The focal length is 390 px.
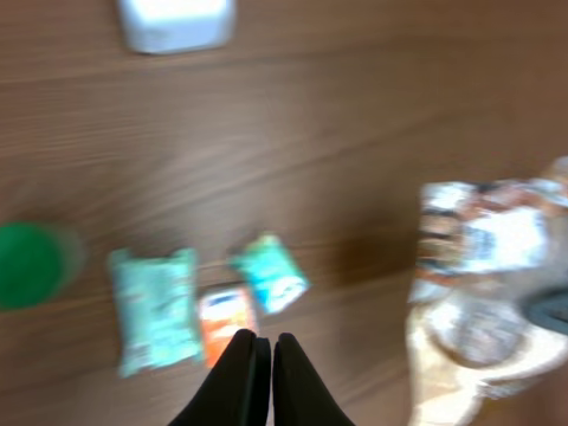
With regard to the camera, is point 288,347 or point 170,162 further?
point 170,162

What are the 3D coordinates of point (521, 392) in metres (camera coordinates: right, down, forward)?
(0.318, 0.241, 0.526)

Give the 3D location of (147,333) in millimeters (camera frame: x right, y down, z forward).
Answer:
(-130, 114, 357)

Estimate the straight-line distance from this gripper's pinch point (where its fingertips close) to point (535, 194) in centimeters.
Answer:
23.3

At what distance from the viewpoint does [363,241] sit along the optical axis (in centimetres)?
45.8

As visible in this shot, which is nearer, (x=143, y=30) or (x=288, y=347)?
(x=288, y=347)

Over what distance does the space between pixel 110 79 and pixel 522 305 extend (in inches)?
16.20

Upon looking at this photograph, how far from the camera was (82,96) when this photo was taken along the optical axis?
1.205ft

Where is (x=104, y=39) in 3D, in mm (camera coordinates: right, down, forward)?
(-180, -174, 374)

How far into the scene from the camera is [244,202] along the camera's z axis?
415mm

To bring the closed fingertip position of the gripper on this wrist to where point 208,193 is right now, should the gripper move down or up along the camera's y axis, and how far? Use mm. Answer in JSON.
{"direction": "up", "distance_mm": 55}

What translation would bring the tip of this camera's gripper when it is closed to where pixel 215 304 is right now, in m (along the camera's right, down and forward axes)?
(-0.062, 0.056, 0.281)

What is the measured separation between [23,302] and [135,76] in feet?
0.775

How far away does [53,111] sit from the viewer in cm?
36.0

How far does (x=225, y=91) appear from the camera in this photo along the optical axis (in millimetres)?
410

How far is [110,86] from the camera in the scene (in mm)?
375

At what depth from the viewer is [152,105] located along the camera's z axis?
0.387m

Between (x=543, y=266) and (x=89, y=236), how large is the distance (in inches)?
15.24

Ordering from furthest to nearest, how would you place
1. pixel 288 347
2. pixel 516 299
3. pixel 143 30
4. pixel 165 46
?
pixel 165 46, pixel 143 30, pixel 516 299, pixel 288 347

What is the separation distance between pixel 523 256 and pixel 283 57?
30.8 cm

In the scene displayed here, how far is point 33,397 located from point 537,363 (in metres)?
0.437

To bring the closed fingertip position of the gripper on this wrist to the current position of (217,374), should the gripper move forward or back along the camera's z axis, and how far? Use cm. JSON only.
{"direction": "back", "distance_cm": 2.6}

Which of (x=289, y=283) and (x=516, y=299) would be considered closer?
(x=516, y=299)

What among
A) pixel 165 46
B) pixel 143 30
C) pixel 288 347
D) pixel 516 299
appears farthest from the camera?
pixel 165 46

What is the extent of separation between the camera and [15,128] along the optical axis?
35.0 centimetres

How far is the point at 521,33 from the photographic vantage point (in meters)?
0.532

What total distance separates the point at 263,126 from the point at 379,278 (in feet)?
0.738
